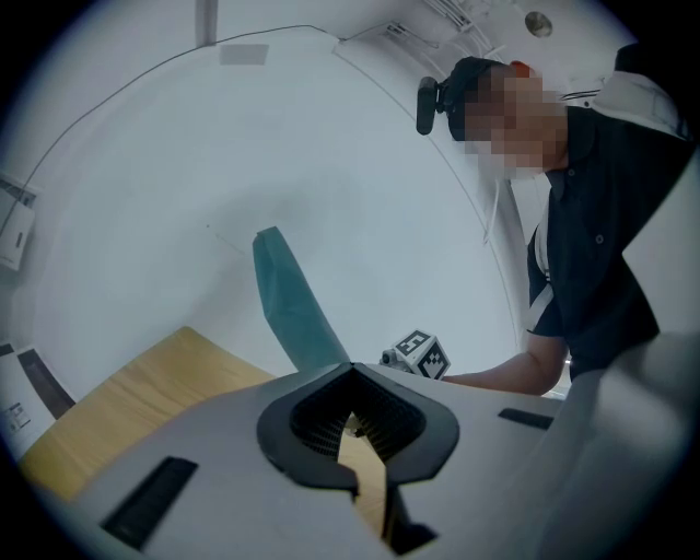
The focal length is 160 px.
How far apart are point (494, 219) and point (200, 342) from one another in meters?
2.098

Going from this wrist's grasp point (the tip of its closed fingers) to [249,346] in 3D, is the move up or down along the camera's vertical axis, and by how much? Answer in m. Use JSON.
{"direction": "down", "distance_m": 0.132}

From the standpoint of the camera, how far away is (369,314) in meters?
0.584

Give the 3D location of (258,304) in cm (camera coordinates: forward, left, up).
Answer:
(42.0, 25.2, -6.6)

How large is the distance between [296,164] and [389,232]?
0.406 m

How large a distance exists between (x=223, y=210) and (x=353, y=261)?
16.52 inches

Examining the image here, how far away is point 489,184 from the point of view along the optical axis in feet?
3.910

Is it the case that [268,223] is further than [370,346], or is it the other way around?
[370,346]

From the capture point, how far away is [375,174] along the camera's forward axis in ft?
1.901

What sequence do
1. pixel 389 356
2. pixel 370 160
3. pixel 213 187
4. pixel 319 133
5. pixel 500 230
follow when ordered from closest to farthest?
pixel 389 356 < pixel 213 187 < pixel 319 133 < pixel 370 160 < pixel 500 230

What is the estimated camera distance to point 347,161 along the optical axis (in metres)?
0.523

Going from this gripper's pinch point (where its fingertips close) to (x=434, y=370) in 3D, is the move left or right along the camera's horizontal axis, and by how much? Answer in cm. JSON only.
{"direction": "right", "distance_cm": 12.3}

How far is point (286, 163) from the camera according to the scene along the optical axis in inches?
16.91

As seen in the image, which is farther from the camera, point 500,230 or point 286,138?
point 500,230

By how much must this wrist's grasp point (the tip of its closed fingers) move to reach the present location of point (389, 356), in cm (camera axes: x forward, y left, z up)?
(16.2, -6.2, -7.9)

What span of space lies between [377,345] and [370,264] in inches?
12.26

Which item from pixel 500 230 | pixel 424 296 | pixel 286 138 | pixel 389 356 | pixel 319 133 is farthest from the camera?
pixel 500 230

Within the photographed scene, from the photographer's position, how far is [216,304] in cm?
36.6

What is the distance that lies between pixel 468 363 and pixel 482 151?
2.075 metres

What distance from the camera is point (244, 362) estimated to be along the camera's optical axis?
0.395m

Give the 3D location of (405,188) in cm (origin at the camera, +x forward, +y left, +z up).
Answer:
(65.2, -24.3, 40.6)

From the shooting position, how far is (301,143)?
0.445 metres

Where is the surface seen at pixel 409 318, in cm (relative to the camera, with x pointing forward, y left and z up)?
(68.0, -25.7, -16.5)

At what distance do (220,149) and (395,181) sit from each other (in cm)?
64.6

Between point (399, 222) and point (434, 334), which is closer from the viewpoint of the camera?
point (399, 222)

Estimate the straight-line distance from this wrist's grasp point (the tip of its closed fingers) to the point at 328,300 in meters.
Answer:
0.411

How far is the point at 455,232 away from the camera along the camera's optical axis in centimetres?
84.2
